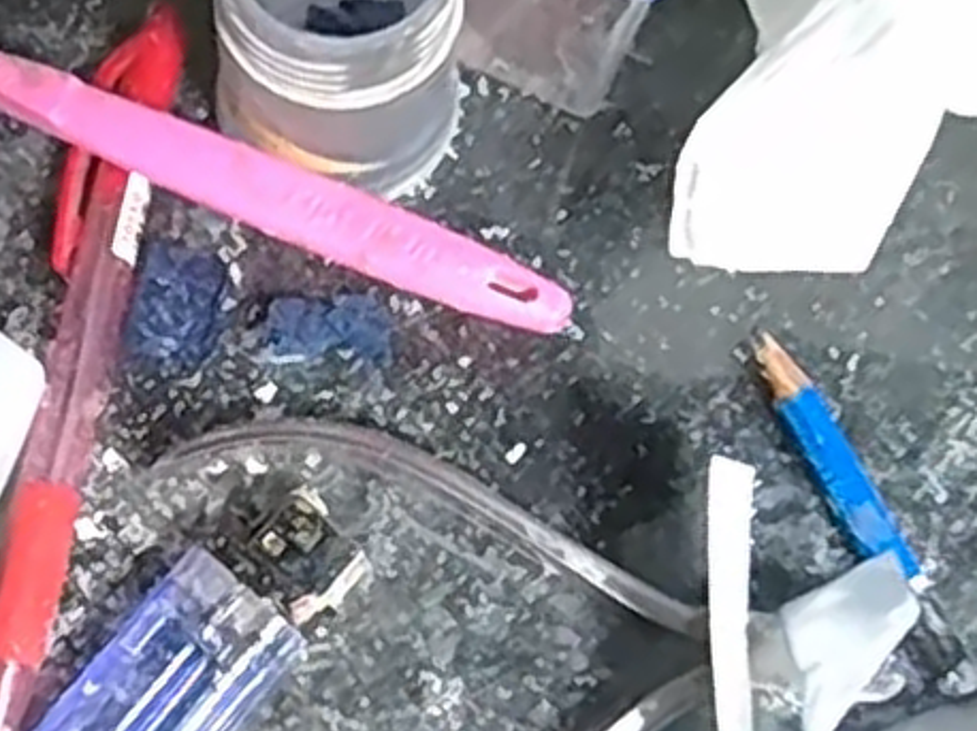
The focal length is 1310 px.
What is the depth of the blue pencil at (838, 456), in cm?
22.3
